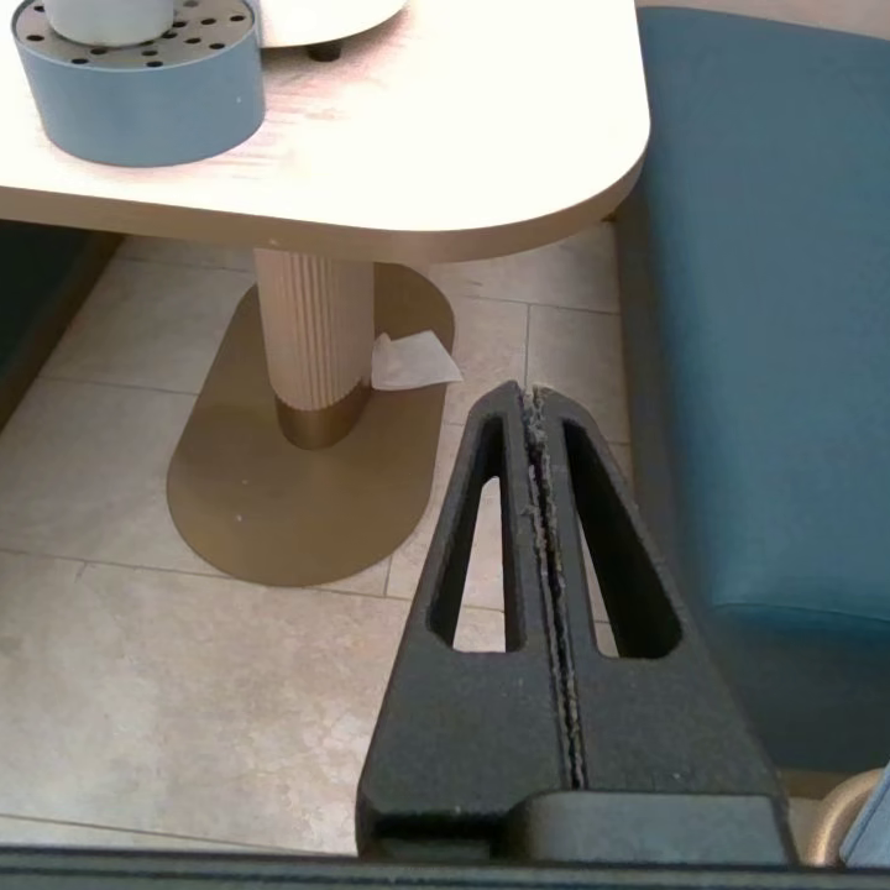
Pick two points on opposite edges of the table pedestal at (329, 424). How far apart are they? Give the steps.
True size ≈ 38.1 cm
Endpoints: (197, 401), (437, 443)
Apparent size = √((437 - 197)² + (443 - 401)²) = 244 px
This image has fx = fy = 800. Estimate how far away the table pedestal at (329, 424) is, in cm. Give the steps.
Distance = focal length · true size / apparent size = 800 · 38.1 / 244 = 124.9 cm
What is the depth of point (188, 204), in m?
0.39
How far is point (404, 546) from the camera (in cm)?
109.3
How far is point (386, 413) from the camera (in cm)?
123.5
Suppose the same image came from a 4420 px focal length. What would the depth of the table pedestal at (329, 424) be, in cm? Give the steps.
Distance = focal length · true size / apparent size = 4420 · 38.1 / 244 = 690.2 cm
